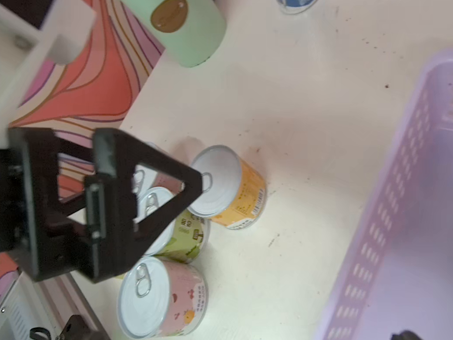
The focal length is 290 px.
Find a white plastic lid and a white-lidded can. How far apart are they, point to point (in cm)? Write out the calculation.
White plastic lid: at (218, 162), depth ≈ 31.8 cm
White-lidded can: at (162, 296), depth ≈ 29.0 cm
Offset in the image plane ≈ 13.5 cm
Depth offset = 31.8 − 29.0 = 2.8 cm
Total distance = √(offset in the image plane² + depth offset²) = √(13.5² + 2.8²) = 13.8 cm
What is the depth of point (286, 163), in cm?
34.6
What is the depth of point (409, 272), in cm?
25.0
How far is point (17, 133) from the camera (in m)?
0.139
